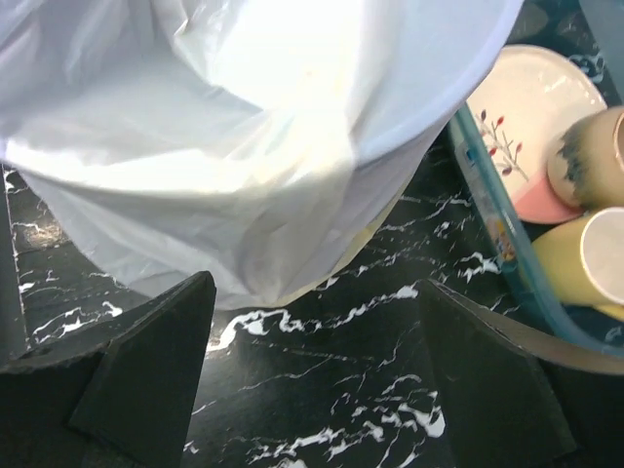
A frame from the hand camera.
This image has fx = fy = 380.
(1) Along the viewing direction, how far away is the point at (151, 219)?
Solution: Around 12.4 centimeters
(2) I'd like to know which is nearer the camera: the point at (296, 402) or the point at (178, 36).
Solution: The point at (178, 36)
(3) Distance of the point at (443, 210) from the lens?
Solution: Around 41.4 centimeters
